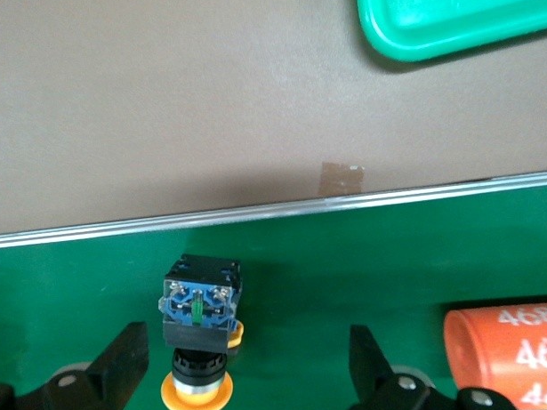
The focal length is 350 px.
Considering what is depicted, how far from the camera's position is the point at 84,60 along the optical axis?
24.0 cm

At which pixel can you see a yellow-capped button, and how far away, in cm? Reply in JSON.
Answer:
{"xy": [197, 327], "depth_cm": 15.3}

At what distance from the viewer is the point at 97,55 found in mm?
238

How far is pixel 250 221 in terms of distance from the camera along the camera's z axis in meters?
0.18

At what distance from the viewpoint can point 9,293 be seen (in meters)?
0.20

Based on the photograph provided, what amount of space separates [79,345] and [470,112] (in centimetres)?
28.7

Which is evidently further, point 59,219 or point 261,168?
point 59,219

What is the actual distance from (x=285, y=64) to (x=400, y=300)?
16.2cm

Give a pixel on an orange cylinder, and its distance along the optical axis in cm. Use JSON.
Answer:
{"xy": [509, 355], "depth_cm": 14.9}

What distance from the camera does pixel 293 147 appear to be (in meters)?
0.24

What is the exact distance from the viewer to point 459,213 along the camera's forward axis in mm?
168

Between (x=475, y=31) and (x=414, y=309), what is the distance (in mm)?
157

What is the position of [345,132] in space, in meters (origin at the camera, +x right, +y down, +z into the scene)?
(0.049, -0.049, 0.234)

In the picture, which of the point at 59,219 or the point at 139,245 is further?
the point at 59,219

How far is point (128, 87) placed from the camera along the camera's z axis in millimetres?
241

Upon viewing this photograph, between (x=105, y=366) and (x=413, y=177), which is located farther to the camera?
(x=413, y=177)

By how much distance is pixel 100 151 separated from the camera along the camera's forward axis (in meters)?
0.25

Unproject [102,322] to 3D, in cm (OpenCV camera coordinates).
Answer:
(-10.1, 7.0, 20.2)

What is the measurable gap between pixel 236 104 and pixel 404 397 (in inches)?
7.77
